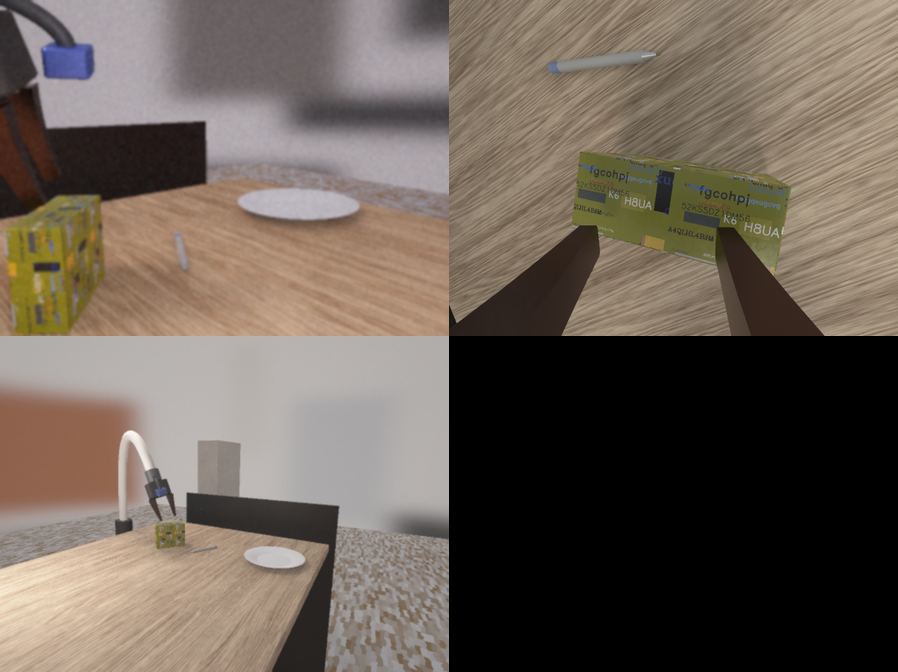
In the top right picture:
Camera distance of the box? It's roughly 12.3 cm from the lens.
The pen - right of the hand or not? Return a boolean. false
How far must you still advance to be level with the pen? About 14.8 cm.
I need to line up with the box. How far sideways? Roughly 1.0 cm right.
